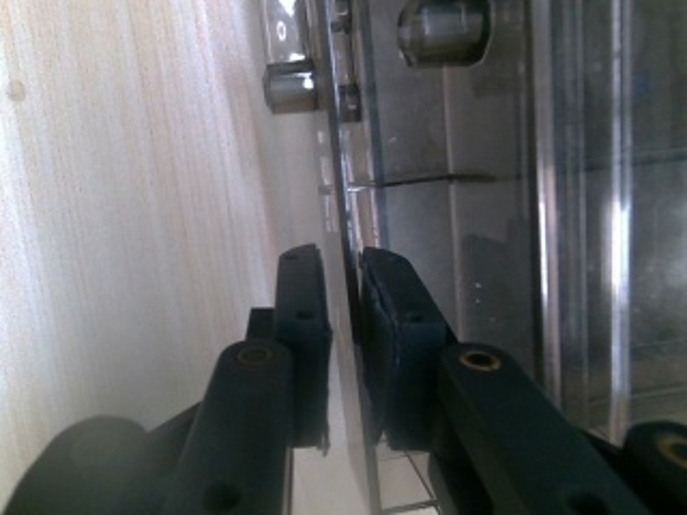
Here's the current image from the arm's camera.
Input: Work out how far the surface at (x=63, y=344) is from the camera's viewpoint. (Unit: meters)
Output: 0.150
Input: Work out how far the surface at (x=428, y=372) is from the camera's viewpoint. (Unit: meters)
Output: 0.078
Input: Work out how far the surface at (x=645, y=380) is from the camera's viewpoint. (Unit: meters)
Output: 0.176
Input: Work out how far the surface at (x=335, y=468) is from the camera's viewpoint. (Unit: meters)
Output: 0.174
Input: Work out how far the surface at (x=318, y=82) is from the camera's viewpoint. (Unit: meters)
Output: 0.092
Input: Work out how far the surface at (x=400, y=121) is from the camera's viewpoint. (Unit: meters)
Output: 0.148
